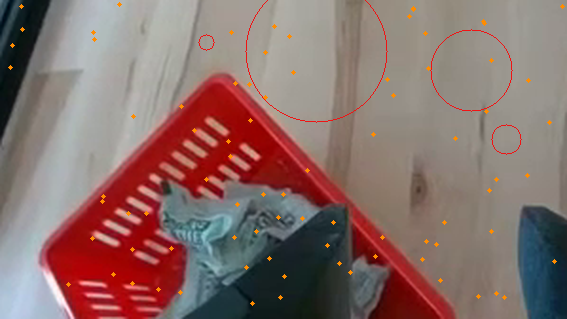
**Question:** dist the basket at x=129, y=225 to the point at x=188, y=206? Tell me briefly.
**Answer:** My estimate is 1.2 in.

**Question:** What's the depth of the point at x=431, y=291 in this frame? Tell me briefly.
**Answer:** Roughly 7.6 in from the viewpoint.

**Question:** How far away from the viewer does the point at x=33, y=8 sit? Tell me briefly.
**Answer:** Depth: 17.3 in.

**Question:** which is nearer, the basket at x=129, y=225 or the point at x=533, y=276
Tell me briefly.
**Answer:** Looks like the point at x=533, y=276.

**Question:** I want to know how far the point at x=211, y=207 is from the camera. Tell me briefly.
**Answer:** About 11.1 in.

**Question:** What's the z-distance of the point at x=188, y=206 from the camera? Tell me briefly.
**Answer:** 11.1 in or so.

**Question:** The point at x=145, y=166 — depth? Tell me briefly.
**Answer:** Its depth is about 11.0 in.

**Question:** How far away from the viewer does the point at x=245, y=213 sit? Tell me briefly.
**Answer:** 10.7 in.

